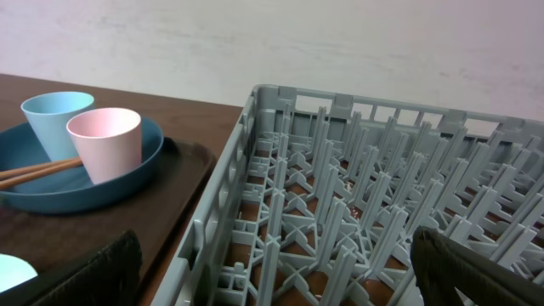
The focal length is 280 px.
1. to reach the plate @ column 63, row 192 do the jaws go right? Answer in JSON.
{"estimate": false}
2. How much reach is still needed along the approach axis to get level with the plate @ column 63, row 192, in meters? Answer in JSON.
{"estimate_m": 0.153}
